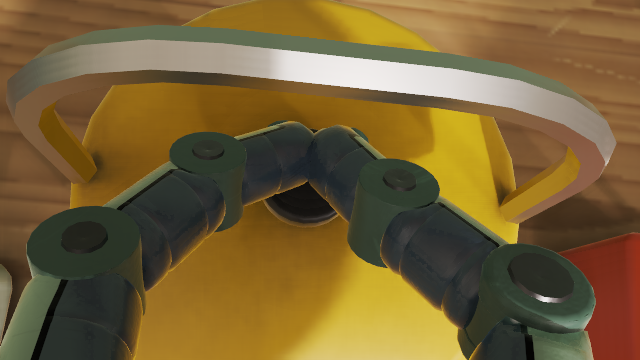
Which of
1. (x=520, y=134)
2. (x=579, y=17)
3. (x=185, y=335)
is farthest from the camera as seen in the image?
(x=579, y=17)

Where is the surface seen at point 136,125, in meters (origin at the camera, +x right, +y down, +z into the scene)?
(-0.036, -0.011, 0.111)

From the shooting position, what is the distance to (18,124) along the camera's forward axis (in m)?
0.078

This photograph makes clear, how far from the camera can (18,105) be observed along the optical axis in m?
0.071

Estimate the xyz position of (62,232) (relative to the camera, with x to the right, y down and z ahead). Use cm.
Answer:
(-2.8, 0.6, 6.1)

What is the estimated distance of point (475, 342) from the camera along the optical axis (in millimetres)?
67

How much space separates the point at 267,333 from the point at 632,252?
0.171 metres

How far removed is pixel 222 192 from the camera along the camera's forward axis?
7.7cm

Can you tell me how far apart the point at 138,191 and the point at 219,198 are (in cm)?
1.1

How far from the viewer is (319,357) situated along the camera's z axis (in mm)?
102

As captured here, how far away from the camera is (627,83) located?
1.083ft

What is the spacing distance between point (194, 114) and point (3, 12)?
25.7 centimetres

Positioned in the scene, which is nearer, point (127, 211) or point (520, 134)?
point (127, 211)

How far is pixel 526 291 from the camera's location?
61 mm

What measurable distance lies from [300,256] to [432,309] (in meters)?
0.027

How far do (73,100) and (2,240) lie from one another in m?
0.079

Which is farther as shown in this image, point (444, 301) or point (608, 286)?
point (608, 286)

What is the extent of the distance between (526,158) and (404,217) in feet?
0.856

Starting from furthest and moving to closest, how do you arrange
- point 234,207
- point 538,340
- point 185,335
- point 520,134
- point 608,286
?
point 520,134 → point 608,286 → point 185,335 → point 234,207 → point 538,340

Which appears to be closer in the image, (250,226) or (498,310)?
(498,310)

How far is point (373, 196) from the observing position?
0.074 meters

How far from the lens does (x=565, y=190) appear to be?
9.0 centimetres

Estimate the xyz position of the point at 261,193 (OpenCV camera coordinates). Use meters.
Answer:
(-0.009, 0.002, 0.082)
